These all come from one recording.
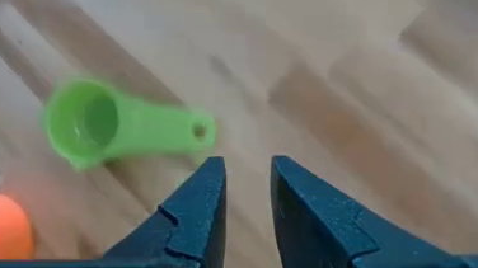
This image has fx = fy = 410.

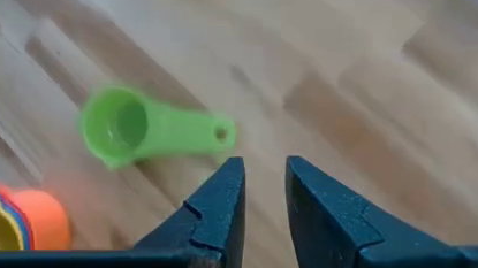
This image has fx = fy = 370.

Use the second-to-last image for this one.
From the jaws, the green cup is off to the left as seen in the photo.
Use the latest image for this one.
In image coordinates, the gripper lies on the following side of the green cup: right.
